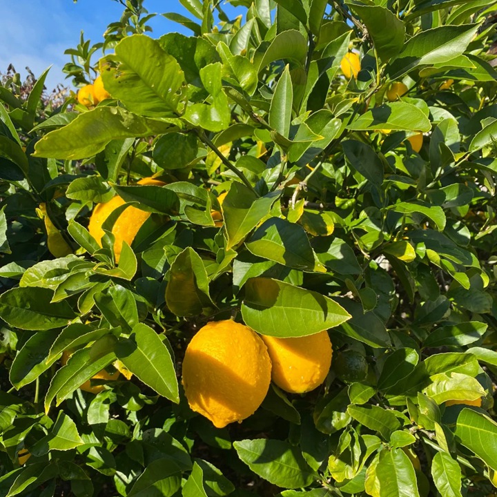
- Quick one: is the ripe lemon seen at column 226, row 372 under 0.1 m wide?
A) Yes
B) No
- A) Yes
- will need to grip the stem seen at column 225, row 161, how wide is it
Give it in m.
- 0.004 m
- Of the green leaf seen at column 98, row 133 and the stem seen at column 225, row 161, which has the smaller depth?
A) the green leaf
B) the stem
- A) the green leaf
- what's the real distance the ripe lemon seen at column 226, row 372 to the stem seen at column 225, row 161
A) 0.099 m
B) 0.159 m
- B) 0.159 m
